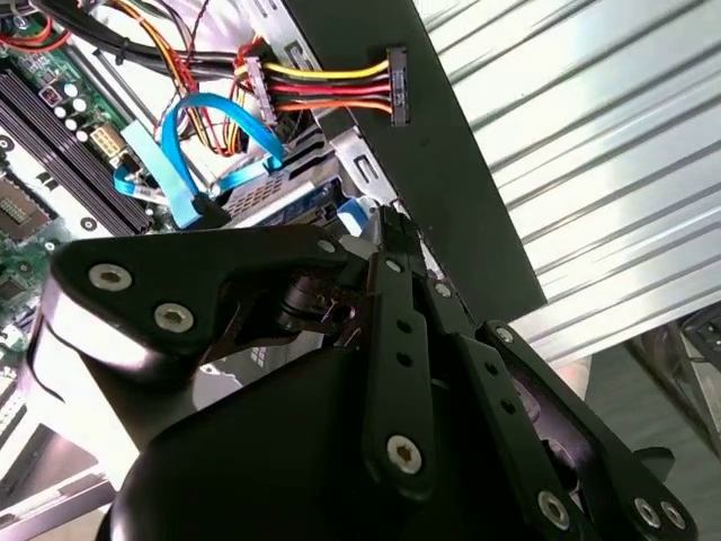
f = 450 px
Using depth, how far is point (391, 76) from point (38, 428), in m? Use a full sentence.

The straight-line distance between point (391, 76) and point (38, 428) is 0.447 meters.

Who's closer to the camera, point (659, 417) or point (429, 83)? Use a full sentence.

From the camera's viewpoint, the closer of point (659, 417) and point (429, 83) is point (429, 83).

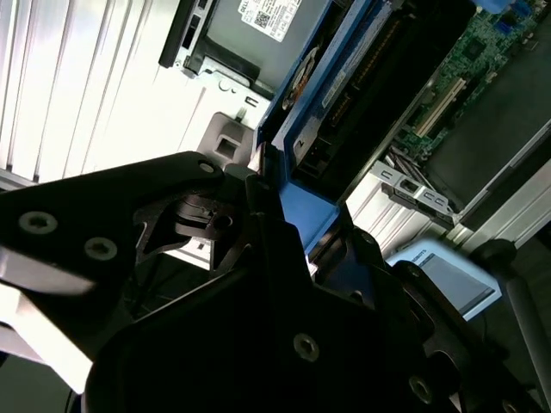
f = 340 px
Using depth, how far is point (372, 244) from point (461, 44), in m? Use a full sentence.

The straight-line distance between point (372, 244) and point (461, 44) is 0.408 meters.

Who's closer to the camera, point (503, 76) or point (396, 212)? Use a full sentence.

From the camera's viewpoint, the closer of point (503, 76) and point (396, 212) is point (503, 76).

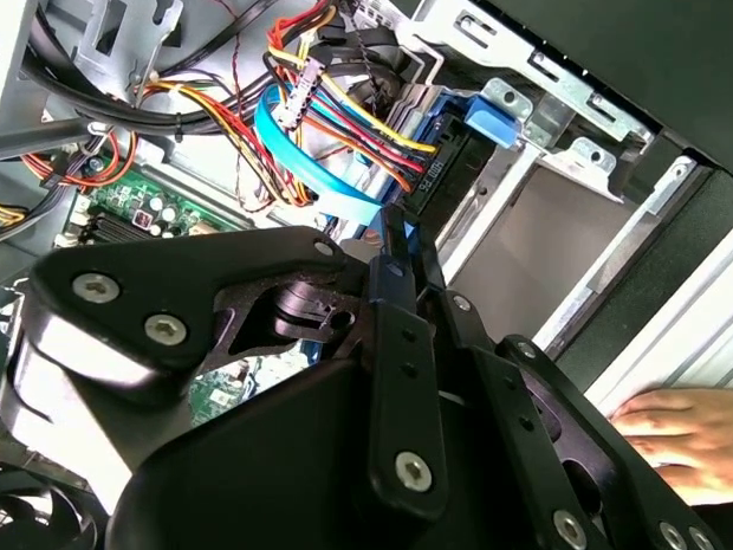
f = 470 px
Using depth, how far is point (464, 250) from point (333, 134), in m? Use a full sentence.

The straight-line distance between point (464, 250) and point (333, 134) is 0.062 meters.

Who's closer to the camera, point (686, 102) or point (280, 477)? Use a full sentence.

From the camera's viewpoint, the closer of point (686, 102) and point (280, 477) is point (280, 477).

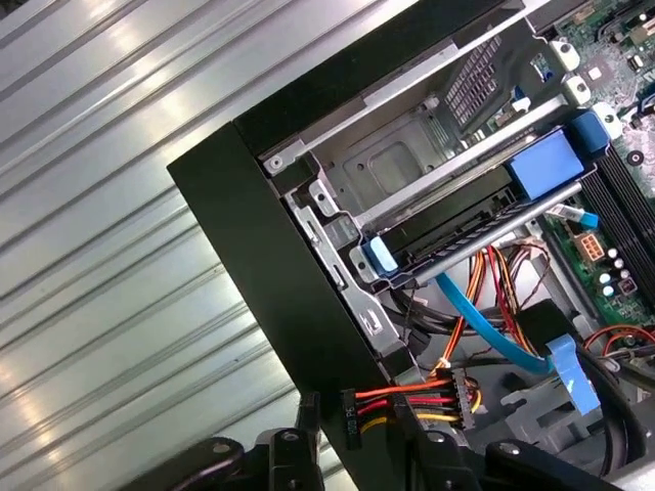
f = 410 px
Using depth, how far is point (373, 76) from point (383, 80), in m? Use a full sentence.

The straight-line distance between point (373, 76) and point (383, 80) is 0.005 meters.

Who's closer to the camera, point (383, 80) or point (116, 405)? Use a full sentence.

From the camera's viewpoint, the closer of point (383, 80) and point (116, 405) is point (383, 80).

